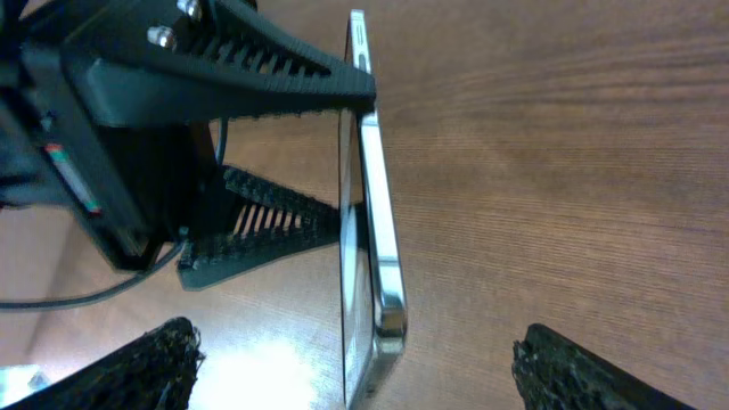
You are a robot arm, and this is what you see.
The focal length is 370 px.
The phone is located 2.0 cm from the end effector's fingertips.
